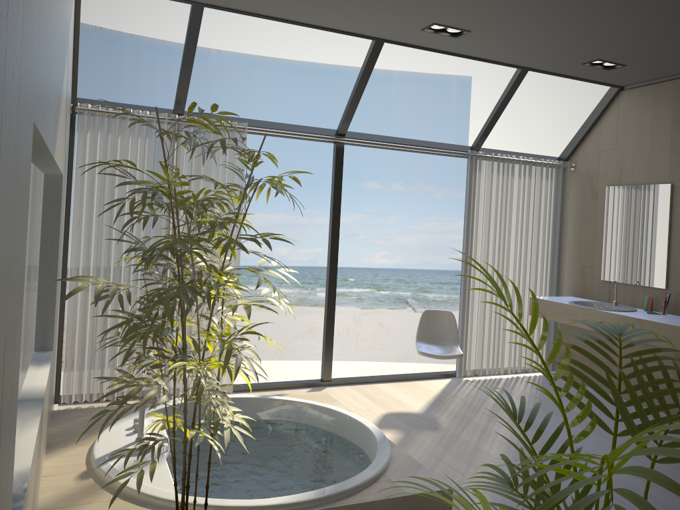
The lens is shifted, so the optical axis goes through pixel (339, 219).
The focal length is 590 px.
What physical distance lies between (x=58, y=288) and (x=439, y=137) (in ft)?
43.8

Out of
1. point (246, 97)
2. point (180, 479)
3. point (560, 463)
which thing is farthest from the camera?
point (246, 97)

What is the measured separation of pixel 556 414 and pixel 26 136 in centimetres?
440

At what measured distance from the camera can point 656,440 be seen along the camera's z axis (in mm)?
1264

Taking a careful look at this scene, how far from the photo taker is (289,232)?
50.4 ft

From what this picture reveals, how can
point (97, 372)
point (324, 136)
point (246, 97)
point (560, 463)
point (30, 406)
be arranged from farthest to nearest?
1. point (246, 97)
2. point (324, 136)
3. point (97, 372)
4. point (30, 406)
5. point (560, 463)

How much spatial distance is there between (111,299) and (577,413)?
394 centimetres

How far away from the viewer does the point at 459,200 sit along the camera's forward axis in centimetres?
1598

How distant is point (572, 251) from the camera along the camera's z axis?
581cm

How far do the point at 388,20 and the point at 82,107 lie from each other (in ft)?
7.16

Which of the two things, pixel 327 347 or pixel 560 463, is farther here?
pixel 327 347

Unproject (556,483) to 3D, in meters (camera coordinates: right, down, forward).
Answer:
(0.34, 0.41, 0.92)

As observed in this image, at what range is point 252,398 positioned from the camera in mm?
4000

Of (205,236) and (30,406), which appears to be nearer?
(30,406)

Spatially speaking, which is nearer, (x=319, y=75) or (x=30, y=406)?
(x=30, y=406)

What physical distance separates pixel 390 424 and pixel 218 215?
2492 millimetres

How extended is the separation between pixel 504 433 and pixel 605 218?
8.03ft

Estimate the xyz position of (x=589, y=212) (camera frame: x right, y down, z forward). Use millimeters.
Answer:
(2395, -73, 5646)

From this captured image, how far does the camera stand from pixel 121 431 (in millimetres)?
3251

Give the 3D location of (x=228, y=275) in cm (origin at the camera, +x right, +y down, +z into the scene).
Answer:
(-38, 19, 202)

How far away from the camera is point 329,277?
16.2 feet

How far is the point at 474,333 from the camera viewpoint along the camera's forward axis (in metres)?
5.42

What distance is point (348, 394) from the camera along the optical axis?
472cm
